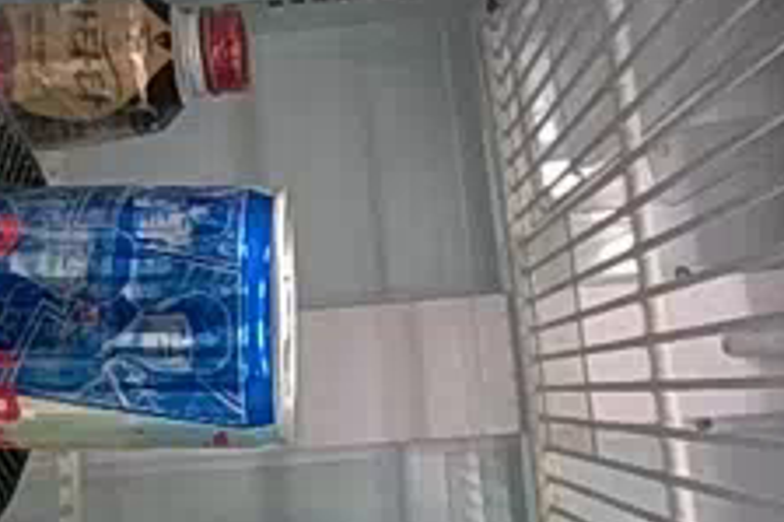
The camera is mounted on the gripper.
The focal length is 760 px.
### Tell me the width of the lid at pixel (211,33) in the real world. Answer in centimeters. Reply in plain English.
Approximately 3.3 centimeters.

### Between the red-capped bottle at pixel (96,61) and the lid at pixel (211,33), what's the distance (centimeters)? Reply in plain English.
roughly 5.2 centimeters

### As seen in the photo, which lies farther from the camera: the lid at pixel (211,33) or the can at pixel (36,320)? Reply in plain English.
That would be the lid.

